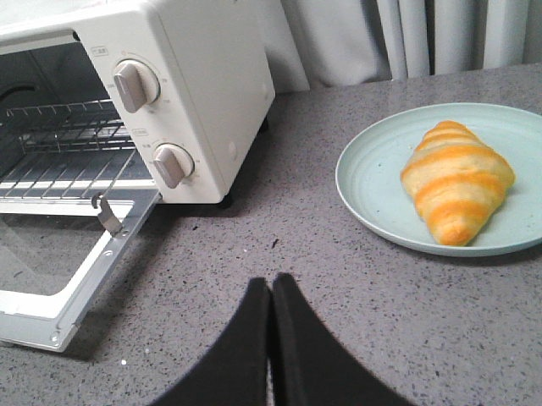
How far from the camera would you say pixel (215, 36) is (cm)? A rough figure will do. 37 cm
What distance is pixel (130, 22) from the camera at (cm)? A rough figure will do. 29 cm
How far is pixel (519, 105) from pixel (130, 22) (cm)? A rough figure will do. 39 cm
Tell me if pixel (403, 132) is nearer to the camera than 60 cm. yes
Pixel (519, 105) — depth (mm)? 445 mm
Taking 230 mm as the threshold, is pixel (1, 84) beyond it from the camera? yes
